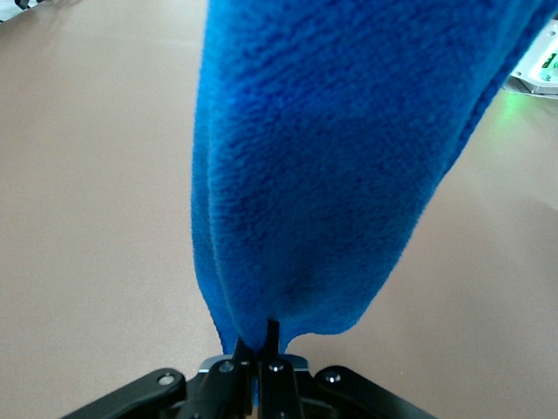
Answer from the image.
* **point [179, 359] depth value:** 0.251 meters
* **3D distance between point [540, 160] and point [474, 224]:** 0.214 meters
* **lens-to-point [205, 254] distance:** 0.144 meters
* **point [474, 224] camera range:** 0.384 meters
